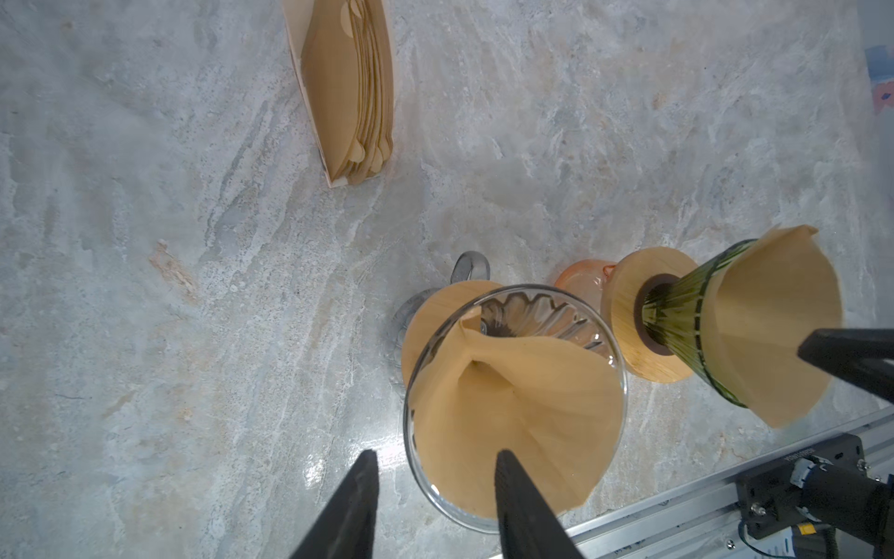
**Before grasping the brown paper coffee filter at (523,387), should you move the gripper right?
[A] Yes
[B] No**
A

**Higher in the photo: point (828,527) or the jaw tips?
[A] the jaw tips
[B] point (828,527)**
A

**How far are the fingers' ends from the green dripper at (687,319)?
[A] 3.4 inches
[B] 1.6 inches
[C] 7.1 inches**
C

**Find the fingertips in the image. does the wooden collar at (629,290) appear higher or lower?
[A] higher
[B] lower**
A

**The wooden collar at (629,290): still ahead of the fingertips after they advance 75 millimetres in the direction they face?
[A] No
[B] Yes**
B

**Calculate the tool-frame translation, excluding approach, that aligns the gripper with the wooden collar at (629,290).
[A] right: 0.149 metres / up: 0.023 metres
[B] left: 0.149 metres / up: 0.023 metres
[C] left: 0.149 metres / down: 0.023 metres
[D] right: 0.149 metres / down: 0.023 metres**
D

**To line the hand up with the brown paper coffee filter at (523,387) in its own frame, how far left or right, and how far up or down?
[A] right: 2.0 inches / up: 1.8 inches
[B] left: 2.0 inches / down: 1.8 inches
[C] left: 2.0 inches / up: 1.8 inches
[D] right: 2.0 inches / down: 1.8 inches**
D

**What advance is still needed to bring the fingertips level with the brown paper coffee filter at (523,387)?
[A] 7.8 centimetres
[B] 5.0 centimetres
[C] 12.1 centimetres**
A

